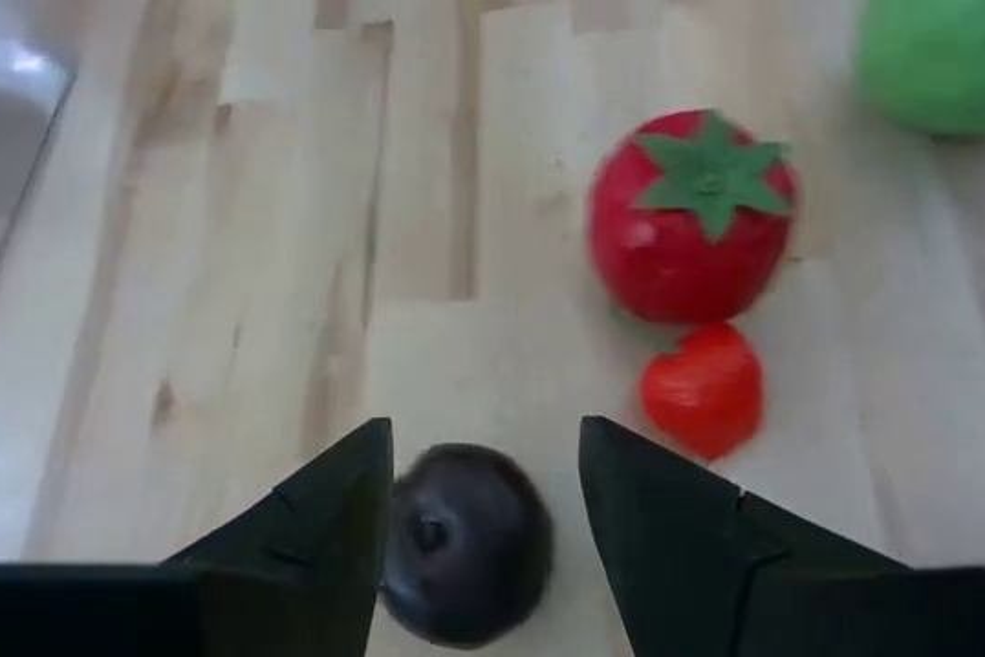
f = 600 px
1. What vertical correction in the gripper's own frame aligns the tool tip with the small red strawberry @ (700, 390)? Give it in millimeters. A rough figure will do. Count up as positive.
-23
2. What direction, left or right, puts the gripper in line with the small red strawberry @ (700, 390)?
right
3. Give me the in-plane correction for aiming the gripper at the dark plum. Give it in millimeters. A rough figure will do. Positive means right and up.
[-1, -52]
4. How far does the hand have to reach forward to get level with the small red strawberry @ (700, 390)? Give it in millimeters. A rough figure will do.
70
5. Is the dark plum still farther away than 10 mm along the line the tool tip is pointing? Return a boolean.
True
